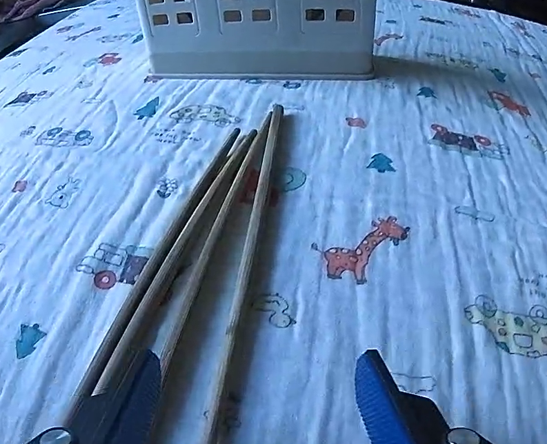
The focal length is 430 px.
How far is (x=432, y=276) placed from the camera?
0.595ft

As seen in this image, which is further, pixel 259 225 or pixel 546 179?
pixel 546 179

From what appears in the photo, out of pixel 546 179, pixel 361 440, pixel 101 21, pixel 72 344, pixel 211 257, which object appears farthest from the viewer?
pixel 101 21

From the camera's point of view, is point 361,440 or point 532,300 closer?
point 361,440

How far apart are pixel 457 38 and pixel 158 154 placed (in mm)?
351

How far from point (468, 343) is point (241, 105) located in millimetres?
219

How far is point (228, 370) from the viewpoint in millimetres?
151

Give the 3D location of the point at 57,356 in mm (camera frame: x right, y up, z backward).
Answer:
(-92, -56, -157)

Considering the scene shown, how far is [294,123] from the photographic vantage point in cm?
27.5

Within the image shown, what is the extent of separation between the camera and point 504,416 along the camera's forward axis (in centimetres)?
13.1

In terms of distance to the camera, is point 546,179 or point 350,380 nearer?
point 350,380

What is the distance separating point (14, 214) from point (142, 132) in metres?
0.103

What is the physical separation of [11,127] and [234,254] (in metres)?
0.259

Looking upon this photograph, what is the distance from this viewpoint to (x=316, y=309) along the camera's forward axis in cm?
17.2

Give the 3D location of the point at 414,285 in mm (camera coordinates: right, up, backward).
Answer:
(62, -27, -178)

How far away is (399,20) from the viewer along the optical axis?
44.6cm

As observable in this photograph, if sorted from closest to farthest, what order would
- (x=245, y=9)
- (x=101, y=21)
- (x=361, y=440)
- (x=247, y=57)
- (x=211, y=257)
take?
(x=361, y=440) → (x=211, y=257) → (x=245, y=9) → (x=247, y=57) → (x=101, y=21)

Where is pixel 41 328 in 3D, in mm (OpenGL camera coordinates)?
(-105, -47, -168)

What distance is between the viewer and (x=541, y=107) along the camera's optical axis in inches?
11.86

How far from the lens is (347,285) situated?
18.0 cm

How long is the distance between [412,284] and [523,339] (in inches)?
2.24

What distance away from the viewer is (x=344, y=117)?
0.280m

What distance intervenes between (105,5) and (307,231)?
612 mm
